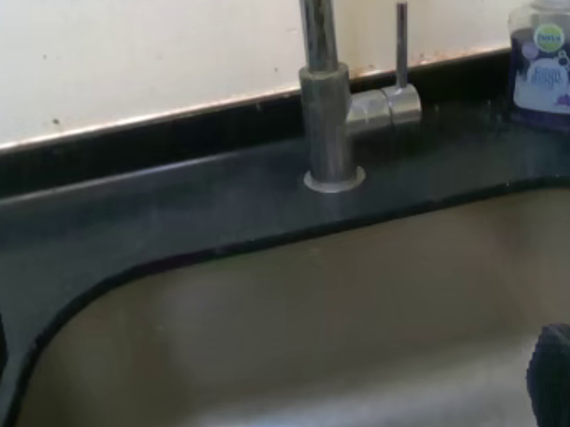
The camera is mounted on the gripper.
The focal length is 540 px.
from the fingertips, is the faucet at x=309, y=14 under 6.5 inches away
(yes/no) no
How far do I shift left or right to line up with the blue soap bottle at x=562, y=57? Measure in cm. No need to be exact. right by 16
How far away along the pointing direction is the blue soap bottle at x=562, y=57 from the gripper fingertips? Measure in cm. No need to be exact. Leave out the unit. 25
